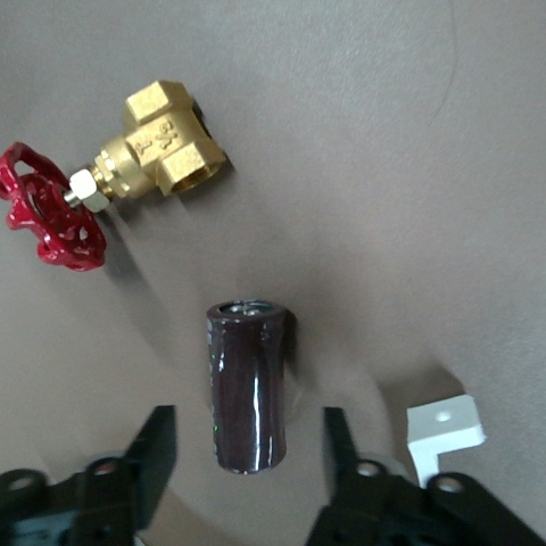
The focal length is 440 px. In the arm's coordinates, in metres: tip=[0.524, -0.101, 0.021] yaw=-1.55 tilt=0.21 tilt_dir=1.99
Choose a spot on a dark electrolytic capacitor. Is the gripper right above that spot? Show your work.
Dark electrolytic capacitor: at (243, 353)
Going straight down, the gripper lands at: (248, 443)
Gap right in the image ~ 0.000 m
Gap up in the image ~ 0.035 m
Image right, in the arm's axes = (cos(yaw), sin(yaw)) = (cos(-1.55), sin(-1.55)) = (0.021, -1.000)
Image up, in the arm's axes = (-sin(yaw), cos(yaw)) = (1.000, 0.021)
Move = gap right * image right + gap up * image up = 0.000 * (0.021, -1.000) + 0.035 * (1.000, 0.021) = (0.035, 0.001) m
New position = tip + move = (0.524, -0.101) + (0.035, 0.001) = (0.559, -0.100) m
Distance to move = sqrt(0.035**2 + 0.001**2) = 0.035 m
Lined up (within 0.02 m)? 0.035 >= 0.02, so no
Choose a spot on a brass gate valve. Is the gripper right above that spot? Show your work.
Brass gate valve: at (152, 142)
Going straight down, the gripper lands at: (248, 443)
Gap right in the image ~ -0.032 m
Gap up in the image ~ 0.110 m
Image right, in the arm's axes = (cos(yaw), sin(yaw)) = (cos(-1.55), sin(-1.55)) = (0.021, -1.000)
Image up, in the arm's axes = (-sin(yaw), cos(yaw)) = (1.000, 0.021)
Move = gap right * image right + gap up * image up = -0.032 * (0.021, -1.000) + 0.110 * (1.000, 0.021) = (0.109, 0.034) m
New position = tip + move = (0.524, -0.101) + (0.109, 0.034) = (0.633, -0.067) m
Distance to move = sqrt(0.109**2 + 0.034**2) = 0.114 m
Lined up (within 0.02 m)? 0.114 >= 0.02, so no
